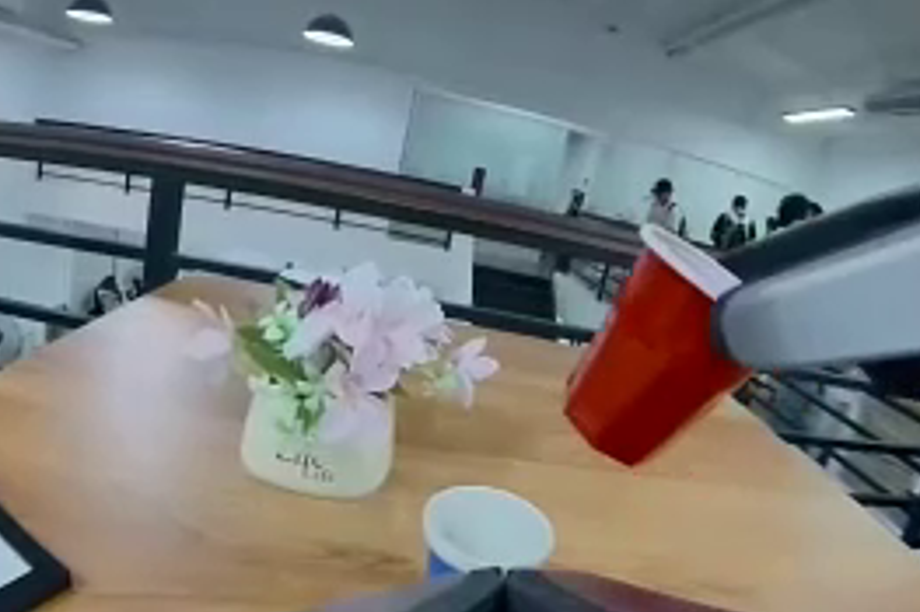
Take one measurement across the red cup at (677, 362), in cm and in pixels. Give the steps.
Actual size ≈ 5.0 cm
Edges: (603, 328), (733, 388)
Size in pixels = √((733 - 603)² + (388 - 328)²) = 143 px
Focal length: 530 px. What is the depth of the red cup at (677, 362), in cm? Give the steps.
Depth = focal length · actual size / size in pixels = 530 · 5.0 / 143 = 18.5 cm
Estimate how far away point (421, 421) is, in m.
0.570
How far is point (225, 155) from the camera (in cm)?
96.8
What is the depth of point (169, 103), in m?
5.130
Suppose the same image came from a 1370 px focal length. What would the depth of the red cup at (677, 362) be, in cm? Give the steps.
Depth = focal length · actual size / size in pixels = 1370 · 5.0 / 143 = 47.9 cm
